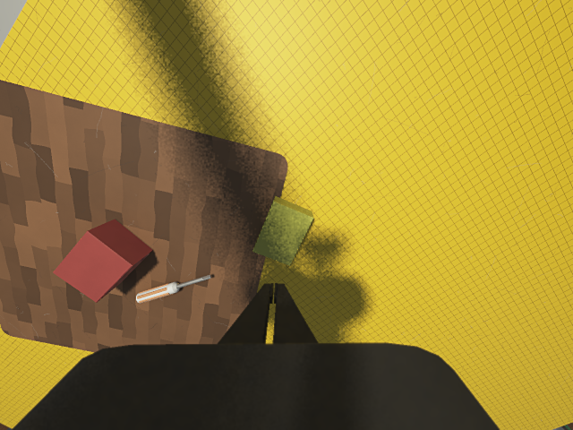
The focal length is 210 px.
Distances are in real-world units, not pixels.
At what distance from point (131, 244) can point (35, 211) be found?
0.118m

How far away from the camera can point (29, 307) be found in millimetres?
284

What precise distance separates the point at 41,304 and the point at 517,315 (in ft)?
2.059

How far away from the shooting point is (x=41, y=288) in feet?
0.896

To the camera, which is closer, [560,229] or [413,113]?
[413,113]

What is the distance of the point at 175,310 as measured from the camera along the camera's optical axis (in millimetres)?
280

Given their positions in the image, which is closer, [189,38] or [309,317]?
[189,38]

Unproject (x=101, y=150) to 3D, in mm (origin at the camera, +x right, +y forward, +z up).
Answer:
(-188, 215, 66)

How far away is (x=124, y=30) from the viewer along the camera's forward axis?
0.600 ft

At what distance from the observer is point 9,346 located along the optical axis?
0.311m

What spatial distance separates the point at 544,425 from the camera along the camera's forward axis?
13.60 inches

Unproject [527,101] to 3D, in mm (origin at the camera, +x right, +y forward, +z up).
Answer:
(223, 194, 105)

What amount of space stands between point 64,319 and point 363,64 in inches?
18.74

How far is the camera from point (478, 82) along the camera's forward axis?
0.624 ft

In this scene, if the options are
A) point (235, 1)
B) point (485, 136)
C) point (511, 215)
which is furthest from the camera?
point (511, 215)

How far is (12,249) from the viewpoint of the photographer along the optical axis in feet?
0.836

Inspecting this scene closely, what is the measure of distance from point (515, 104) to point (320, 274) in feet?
0.830
